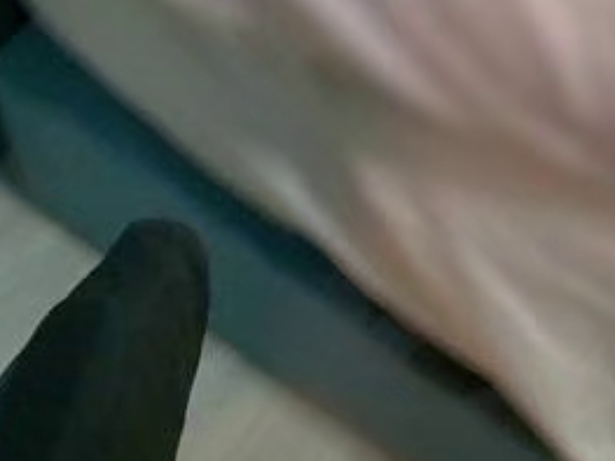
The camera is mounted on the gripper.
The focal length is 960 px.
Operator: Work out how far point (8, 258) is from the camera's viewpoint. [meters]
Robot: 0.689 meters
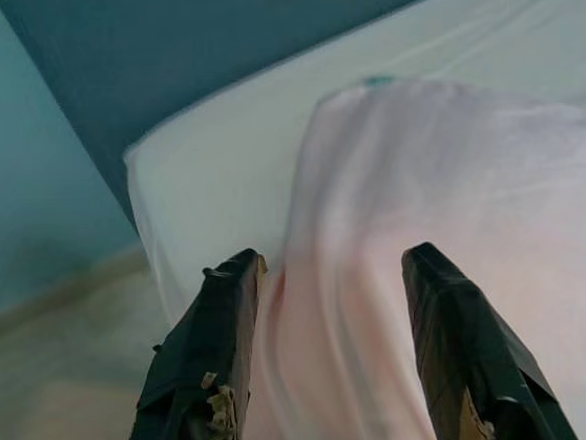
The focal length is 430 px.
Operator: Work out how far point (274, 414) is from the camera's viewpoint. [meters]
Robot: 0.183 meters
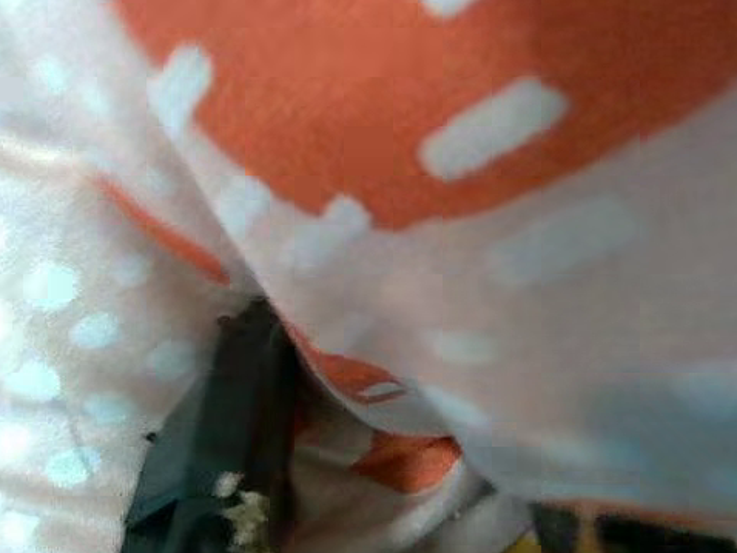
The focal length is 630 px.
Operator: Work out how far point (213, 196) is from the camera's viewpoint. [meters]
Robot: 0.063 meters
